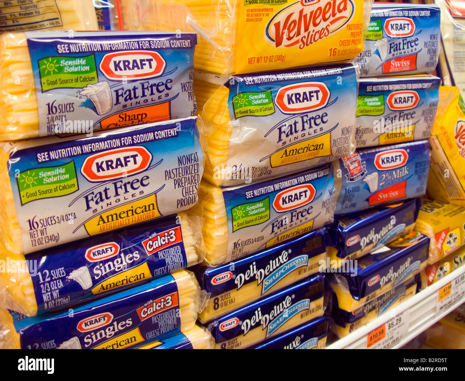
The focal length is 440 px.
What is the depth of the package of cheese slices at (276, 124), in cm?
27.5
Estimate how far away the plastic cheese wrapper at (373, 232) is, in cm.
36.1
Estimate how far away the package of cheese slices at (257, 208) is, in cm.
28.9
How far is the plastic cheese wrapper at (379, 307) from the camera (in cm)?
37.5
